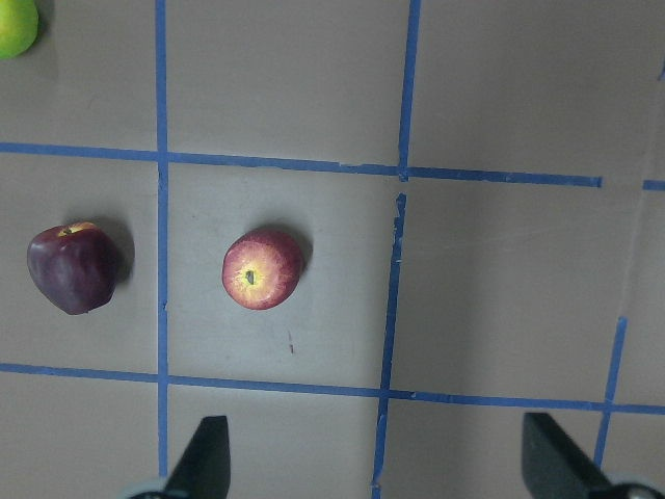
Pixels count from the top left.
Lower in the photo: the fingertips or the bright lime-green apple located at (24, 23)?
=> the fingertips
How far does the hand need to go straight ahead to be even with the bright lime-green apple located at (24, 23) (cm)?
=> roughly 22.6 cm
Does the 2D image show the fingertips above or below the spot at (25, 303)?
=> below
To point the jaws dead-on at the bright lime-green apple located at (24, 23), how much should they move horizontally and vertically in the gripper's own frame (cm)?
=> left 25.0 cm and up 20.9 cm
